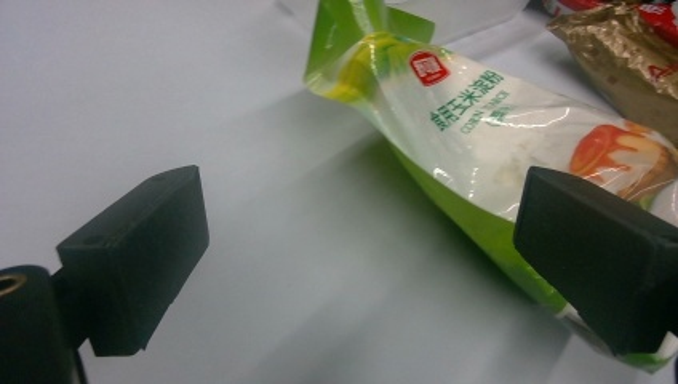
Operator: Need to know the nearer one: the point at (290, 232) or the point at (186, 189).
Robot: the point at (186, 189)
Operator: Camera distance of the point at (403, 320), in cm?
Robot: 14.7 cm
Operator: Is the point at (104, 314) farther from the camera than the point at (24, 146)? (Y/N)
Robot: N
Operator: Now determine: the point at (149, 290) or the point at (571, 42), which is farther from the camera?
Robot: the point at (571, 42)
